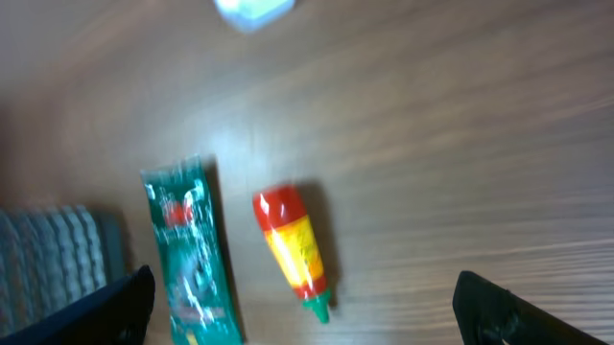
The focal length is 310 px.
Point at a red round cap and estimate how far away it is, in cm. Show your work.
Pixel: (278, 204)
Edges: (255, 215), (300, 198)
Size in pixels = √((300 − 255)² + (215 − 198)²) = 48 px
Real size ≈ 5.9 cm
Depth = focal length × real size / size in pixels = 310 × 5.9 / 48 = 38.1 cm
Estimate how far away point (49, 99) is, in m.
0.658
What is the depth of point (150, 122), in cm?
53.2
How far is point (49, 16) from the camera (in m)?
0.640
